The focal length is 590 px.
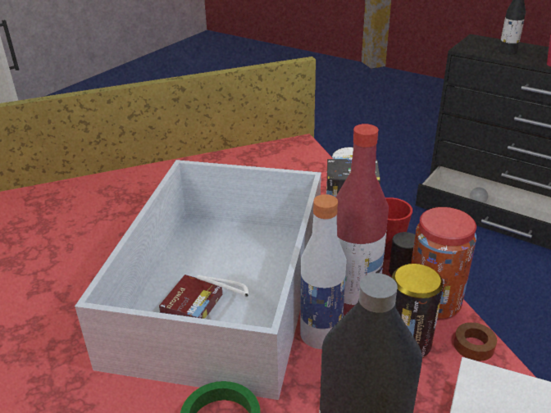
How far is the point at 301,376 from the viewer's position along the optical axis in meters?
0.792

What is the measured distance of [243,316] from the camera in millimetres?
884

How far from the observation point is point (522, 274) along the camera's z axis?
6.280 feet

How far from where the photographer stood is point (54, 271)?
38.73 inches

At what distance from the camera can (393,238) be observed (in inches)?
36.68

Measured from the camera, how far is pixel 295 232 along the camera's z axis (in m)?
1.059

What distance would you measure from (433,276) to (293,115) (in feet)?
2.194

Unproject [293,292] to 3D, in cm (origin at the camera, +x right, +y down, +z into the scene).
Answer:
(2.5, 11.9, 80.8)

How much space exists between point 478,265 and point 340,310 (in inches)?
50.78

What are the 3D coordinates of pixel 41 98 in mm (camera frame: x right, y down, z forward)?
(-455, -210, 1141)

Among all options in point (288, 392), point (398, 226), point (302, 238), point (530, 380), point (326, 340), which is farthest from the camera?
point (398, 226)

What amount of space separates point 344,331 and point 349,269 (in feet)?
1.045

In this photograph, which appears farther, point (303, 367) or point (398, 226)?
point (398, 226)

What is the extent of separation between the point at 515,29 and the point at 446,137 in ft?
1.437

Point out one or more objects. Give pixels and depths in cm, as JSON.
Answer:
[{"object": "can", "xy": [419, 301], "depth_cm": 74.9}, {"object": "bottle", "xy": [322, 274], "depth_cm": 75.6}]

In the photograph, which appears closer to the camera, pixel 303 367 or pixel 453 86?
pixel 303 367

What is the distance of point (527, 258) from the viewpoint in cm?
198.0

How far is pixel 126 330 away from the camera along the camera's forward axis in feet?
2.447
